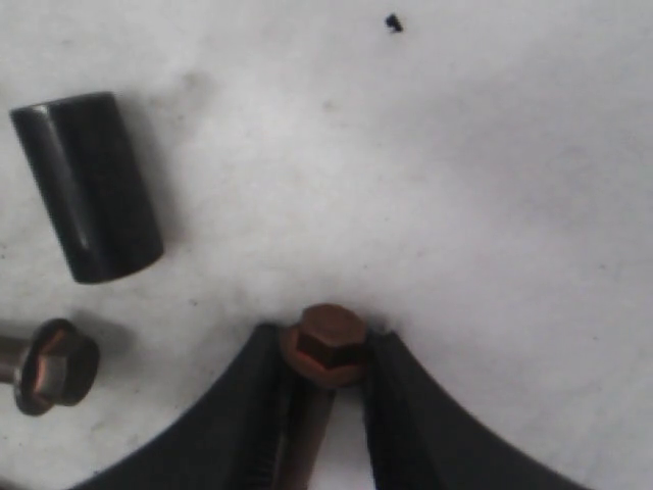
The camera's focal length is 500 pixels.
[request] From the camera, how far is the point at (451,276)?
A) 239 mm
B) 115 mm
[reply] B)
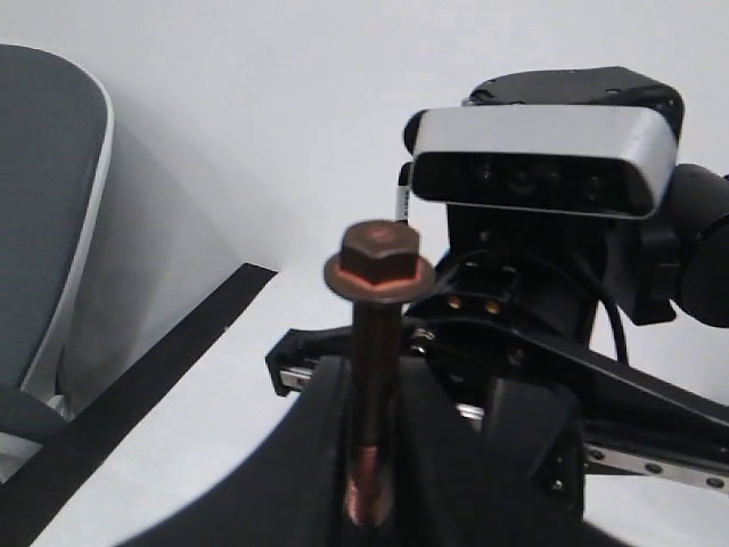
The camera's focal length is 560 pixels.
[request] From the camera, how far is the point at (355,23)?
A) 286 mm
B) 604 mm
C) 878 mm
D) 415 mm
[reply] B)
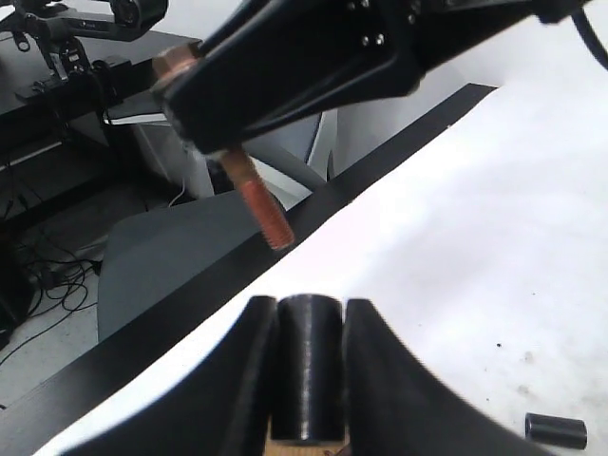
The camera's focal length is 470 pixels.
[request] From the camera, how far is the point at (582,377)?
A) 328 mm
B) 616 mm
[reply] A)
